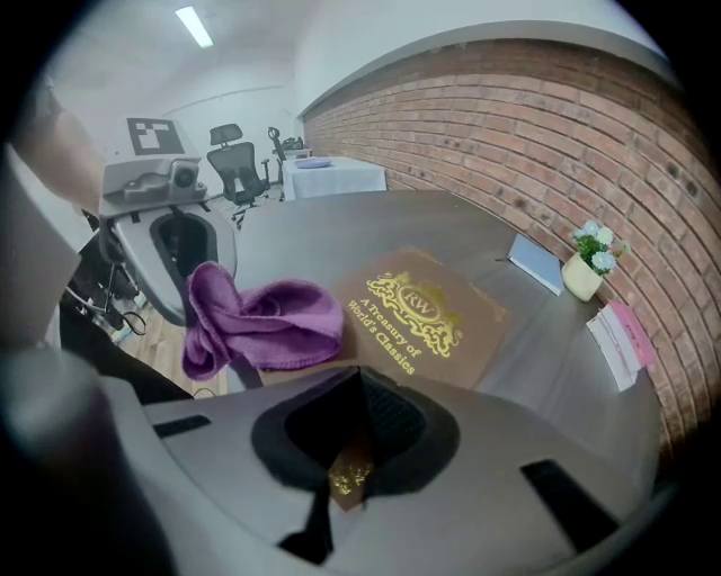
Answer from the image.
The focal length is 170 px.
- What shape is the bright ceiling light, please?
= The ceiling light is a long, thin rectangle.
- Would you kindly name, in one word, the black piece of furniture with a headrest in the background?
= Chair
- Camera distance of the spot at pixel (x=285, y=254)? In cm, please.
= 27.3
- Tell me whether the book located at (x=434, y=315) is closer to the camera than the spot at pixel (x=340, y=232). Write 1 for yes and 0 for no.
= 1
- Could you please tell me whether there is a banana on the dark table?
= No, there isn't.
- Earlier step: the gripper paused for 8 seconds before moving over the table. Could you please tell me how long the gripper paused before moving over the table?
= The gripper paused for 8 seconds.
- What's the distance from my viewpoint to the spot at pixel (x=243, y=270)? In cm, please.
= 24.1
